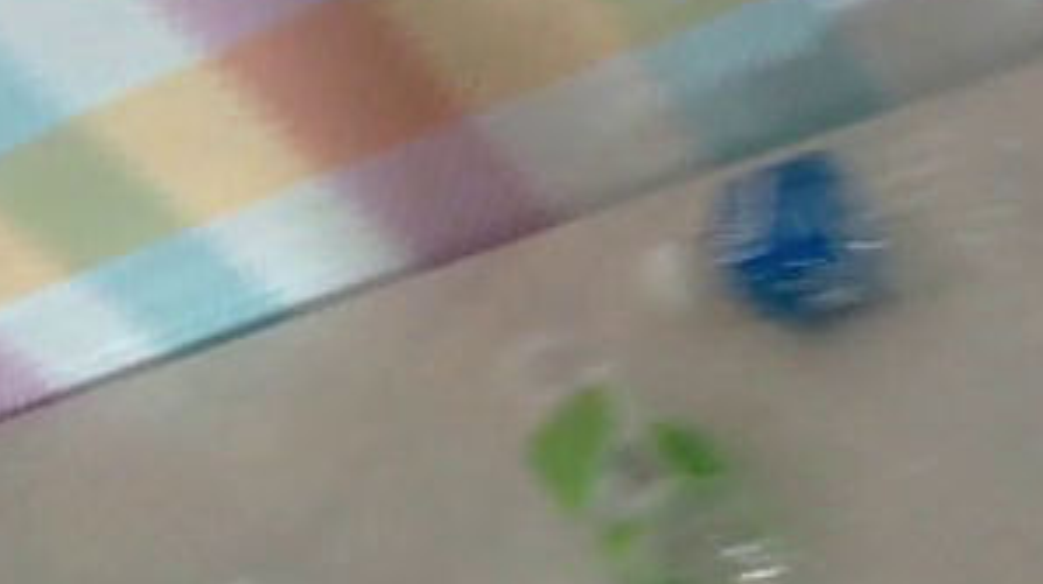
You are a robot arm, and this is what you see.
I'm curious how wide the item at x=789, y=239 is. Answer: 7.1 cm.
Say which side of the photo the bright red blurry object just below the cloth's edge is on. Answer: It's blue, not red; right side.
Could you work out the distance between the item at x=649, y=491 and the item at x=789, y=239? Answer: 11.4 cm.
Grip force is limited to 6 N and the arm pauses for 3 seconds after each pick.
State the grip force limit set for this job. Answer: The grip force limit is 6 N.
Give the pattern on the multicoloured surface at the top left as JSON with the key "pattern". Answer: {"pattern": "checked"}
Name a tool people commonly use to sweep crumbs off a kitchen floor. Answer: A broom
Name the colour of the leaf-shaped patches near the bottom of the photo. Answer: Green
